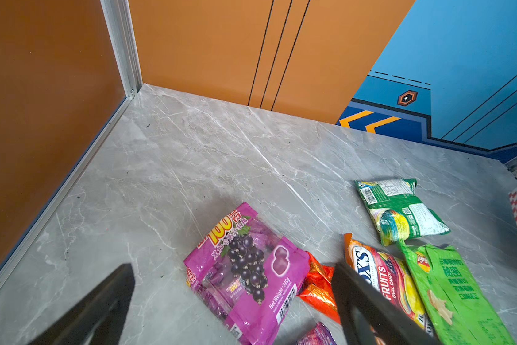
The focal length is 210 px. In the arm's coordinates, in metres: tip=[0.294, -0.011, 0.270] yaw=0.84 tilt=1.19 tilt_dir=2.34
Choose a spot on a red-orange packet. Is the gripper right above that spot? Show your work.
Red-orange packet: at (318, 294)
Where the gripper would land: (200, 327)
Error right in the image ≈ 0.170 m
Error up in the image ≈ 0.035 m
Image right, in the arm's axes = (cos(yaw), sin(yaw)) = (cos(0.84), sin(0.84)) = (0.667, 0.745)
Image up, in the arm's axes = (-sin(yaw), cos(yaw)) = (-0.745, 0.667)
Move = error right · image right + error up · image up = 0.170 · (0.667, 0.745) + 0.035 · (-0.745, 0.667) = (0.087, 0.150) m
Goal = tip + move = (0.294, -0.011) + (0.087, 0.150) = (0.381, 0.139) m
Length of the move = √(0.087² + 0.150²) = 0.173 m
Lined up (within 0.02 m)? 0.173 ≥ 0.02, so no
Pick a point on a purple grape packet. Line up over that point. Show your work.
Purple grape packet: at (246, 266)
Where the gripper would land: (200, 327)
Error right in the image ≈ 0.053 m
Error up in the image ≈ 0.058 m
Image right, in the arm's axes = (cos(yaw), sin(yaw)) = (cos(0.84), sin(0.84)) = (0.667, 0.745)
Image up, in the arm's axes = (-sin(yaw), cos(yaw)) = (-0.745, 0.667)
Move = error right · image right + error up · image up = 0.053 · (0.667, 0.745) + 0.058 · (-0.745, 0.667) = (-0.008, 0.078) m
Goal = tip + move = (0.294, -0.011) + (-0.008, 0.078) = (0.286, 0.067) m
Length of the move = √((-0.008)² + 0.078²) = 0.078 m
Lined up before moving (within 0.02 m)? 0.078 ≥ 0.02, so no
